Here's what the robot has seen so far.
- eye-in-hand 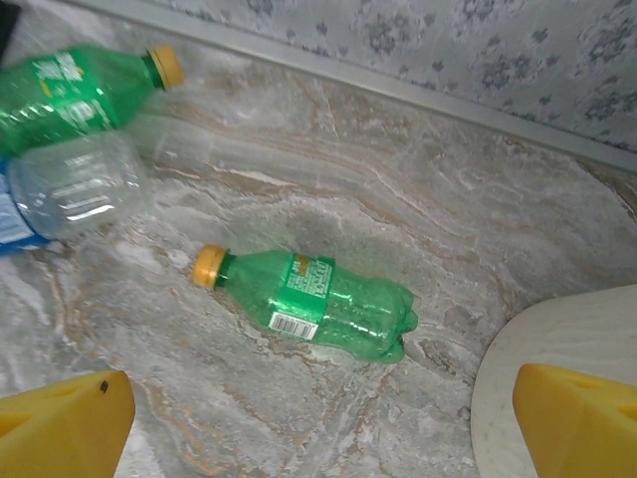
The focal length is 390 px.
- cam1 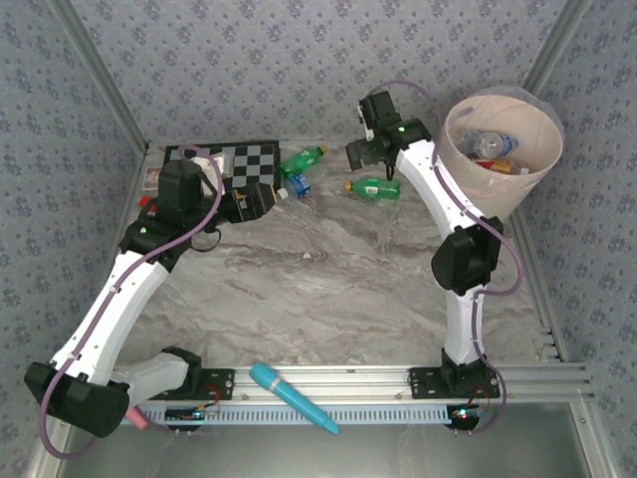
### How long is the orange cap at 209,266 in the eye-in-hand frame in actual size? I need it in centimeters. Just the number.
2.9

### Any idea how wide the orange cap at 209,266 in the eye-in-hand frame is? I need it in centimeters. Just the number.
1.7

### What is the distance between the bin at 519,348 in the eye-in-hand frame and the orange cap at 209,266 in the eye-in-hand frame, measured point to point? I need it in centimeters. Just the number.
23.9

